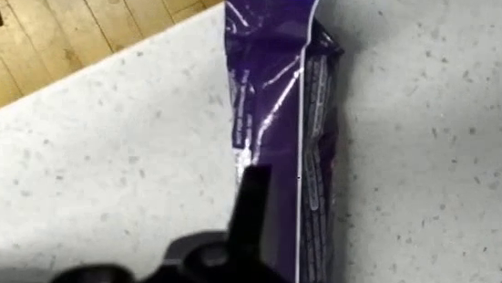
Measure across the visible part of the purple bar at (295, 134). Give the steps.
True span ≈ 3.8 cm
Edges: (231, 134), (336, 134)
Span in pixels = 336 - 231 = 105 px
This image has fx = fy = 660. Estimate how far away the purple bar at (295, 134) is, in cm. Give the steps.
Distance from the camera = focal length · true span / span in pixels = 660 · 3.8 / 105 = 23.9 cm
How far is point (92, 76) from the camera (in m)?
0.25
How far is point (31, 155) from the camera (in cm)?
26.0
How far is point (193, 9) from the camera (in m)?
1.11
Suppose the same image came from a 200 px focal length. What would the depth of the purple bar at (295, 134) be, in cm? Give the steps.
Distance from the camera = focal length · true span / span in pixels = 200 · 3.8 / 105 = 7.2 cm
